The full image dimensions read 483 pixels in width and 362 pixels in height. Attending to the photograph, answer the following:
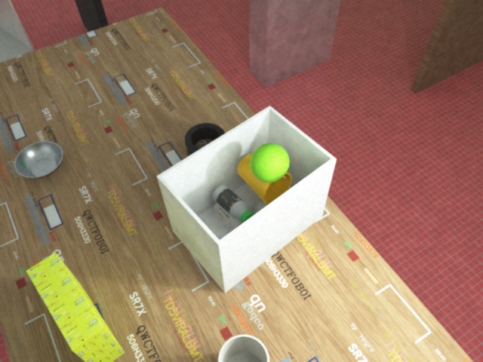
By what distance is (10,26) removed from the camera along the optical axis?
1.889 metres

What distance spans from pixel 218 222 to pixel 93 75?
2.231ft

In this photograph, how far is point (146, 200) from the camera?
3.622 feet

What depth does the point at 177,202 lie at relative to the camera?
851 mm

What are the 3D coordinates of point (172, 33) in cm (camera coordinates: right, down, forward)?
(-23.5, -50.3, 150.4)

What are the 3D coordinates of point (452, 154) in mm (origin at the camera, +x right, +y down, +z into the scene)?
(1060, -135, 2218)

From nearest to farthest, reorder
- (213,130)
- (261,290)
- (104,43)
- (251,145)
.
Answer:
(261,290), (251,145), (213,130), (104,43)

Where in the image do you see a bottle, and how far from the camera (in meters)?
[232, 204], 0.981 meters

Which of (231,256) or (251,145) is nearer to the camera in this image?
(231,256)

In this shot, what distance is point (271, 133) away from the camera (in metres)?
1.031

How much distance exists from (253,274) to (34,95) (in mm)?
881

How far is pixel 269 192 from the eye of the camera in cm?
102.1

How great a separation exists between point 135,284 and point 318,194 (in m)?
0.446

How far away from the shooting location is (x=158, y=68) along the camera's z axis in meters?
1.399

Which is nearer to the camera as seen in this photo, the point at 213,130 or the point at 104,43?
the point at 213,130

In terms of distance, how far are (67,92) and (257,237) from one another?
822 millimetres

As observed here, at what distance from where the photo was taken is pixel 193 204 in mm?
1020

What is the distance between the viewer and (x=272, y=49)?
2336mm

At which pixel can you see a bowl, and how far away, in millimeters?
[38, 160], 1182 millimeters
